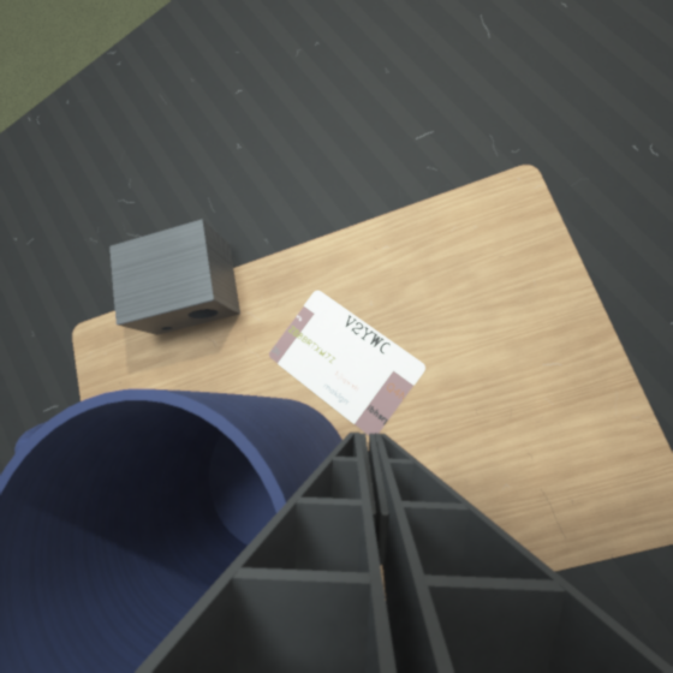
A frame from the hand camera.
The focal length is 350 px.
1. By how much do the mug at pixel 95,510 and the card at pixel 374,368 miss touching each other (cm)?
0.8 cm
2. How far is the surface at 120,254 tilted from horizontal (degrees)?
0 degrees
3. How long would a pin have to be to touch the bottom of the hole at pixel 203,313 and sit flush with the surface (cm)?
0.5 cm
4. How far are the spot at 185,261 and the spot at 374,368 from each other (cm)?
13.0 cm
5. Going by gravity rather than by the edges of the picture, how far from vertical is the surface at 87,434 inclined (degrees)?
1 degree
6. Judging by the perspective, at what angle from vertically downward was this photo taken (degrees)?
13 degrees
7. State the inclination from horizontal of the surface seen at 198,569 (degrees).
88 degrees
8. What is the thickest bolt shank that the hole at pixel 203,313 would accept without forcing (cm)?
1.8 cm
